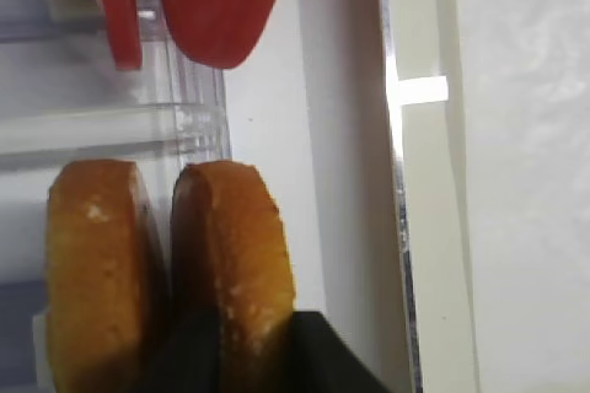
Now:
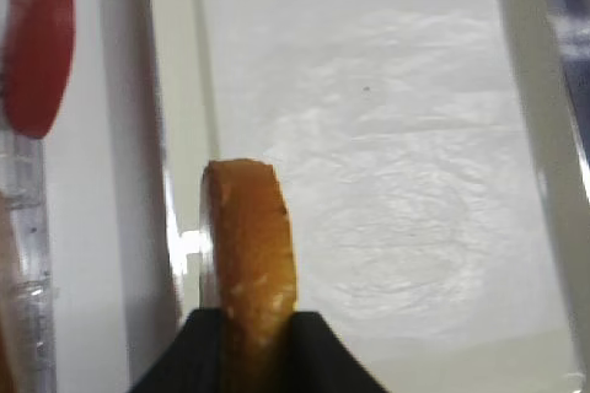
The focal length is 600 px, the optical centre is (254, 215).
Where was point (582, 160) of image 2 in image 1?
out of view
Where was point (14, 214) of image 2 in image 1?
[180, 160]
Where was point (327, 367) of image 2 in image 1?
on the gripper
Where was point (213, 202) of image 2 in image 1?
moved
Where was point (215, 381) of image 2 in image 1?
on the gripper
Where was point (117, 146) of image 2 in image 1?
[312, 64]
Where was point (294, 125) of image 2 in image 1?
[570, 27]
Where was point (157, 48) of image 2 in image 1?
out of view
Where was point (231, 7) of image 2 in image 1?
out of view
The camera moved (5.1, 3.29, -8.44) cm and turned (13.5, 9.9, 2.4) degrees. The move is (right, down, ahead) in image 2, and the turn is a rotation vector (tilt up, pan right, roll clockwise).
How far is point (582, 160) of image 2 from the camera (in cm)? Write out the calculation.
Same point in image 1: out of view, so can't triangulate
Depth ≈ 36.3 cm
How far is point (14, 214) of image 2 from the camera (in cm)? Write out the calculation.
Same point in image 1: (180, 160)
Lens distortion: small
Corrected for the turn = (180, 160) rotated by (-13.5, -9.9, -2.4) degrees = (71, 309)
Disparity in y = 309 − 214 = 95 px
Pixels from centre = 309 − 215 = 94 px
Depth = (focal length × move down − pixels from centre × move ahead) / disparity = (600 × 3.29 − 94 × (-8.44)) / 95 = (1974 − (-793.36)) / 95 = 2767.36 / 95 = 29.1 cm
